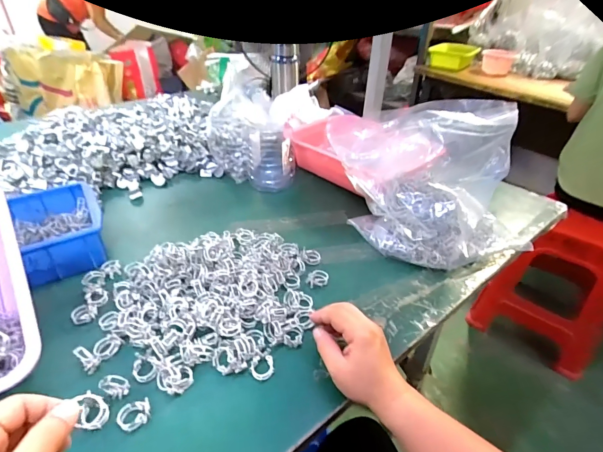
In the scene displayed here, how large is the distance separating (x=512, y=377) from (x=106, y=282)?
3.912 ft

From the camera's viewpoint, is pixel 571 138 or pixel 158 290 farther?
pixel 571 138

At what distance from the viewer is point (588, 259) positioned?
1.01m

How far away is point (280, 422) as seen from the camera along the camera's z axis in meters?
0.37

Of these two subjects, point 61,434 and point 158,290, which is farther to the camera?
point 158,290

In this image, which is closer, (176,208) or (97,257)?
(97,257)

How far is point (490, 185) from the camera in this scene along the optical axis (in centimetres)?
54.7

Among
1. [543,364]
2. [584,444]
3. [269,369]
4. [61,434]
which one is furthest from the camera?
[543,364]

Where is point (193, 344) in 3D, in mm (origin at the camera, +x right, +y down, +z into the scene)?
(-123, 135, 412)

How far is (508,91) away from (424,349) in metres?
1.00

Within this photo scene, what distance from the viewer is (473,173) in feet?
1.84

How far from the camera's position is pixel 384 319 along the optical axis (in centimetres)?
47.0

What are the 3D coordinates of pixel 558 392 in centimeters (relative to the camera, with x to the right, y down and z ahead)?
(75.7, 49.0, 106.9)

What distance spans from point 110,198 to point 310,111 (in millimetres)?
499

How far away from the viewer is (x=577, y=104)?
105.3 centimetres

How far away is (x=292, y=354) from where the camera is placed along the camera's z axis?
43.0 centimetres

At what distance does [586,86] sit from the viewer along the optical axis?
3.326 feet

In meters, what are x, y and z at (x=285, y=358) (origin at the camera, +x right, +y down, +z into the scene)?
(-0.019, 0.155, 0.425)

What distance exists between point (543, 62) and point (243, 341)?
1592mm

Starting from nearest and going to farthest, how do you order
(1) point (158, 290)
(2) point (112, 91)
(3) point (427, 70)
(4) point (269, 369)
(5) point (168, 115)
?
1. (4) point (269, 369)
2. (1) point (158, 290)
3. (5) point (168, 115)
4. (3) point (427, 70)
5. (2) point (112, 91)

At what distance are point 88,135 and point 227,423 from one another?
711 millimetres

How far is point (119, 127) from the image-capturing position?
0.85 metres

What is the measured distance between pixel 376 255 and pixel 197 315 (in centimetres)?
29.0
